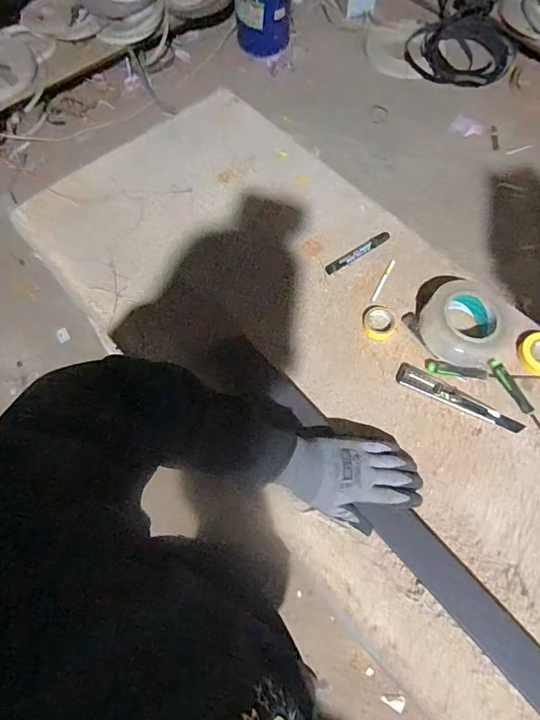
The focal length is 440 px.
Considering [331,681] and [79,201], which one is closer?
[79,201]

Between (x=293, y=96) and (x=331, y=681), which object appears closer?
(x=331, y=681)

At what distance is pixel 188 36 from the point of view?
2265 mm

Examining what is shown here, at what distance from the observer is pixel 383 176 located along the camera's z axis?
193.4cm

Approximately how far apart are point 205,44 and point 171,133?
1.826 m

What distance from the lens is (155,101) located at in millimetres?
2270

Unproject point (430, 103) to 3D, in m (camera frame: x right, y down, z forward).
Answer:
(0.787, -1.259, 2.177)

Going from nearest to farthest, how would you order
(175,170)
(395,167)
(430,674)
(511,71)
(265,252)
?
(430,674) < (265,252) < (175,170) < (395,167) < (511,71)

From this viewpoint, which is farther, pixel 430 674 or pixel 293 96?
pixel 293 96

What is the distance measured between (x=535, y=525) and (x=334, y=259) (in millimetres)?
489

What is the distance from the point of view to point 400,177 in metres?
1.911

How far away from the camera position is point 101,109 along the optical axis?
227.7 cm

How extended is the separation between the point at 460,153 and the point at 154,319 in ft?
5.561

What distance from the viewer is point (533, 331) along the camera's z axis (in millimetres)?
685

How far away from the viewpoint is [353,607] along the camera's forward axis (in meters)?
0.554

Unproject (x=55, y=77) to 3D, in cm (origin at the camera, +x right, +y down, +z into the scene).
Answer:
(-103.6, -136.1, 213.9)

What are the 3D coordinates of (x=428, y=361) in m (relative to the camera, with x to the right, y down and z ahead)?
(0.241, 0.003, 0.674)

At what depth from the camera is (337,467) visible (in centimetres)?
55.2

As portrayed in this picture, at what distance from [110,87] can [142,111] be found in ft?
0.656

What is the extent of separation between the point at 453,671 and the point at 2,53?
2717 millimetres

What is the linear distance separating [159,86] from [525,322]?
90.56 inches

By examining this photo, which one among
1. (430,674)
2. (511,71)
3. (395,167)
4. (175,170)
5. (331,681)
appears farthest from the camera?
(511,71)

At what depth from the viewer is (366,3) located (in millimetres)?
2295
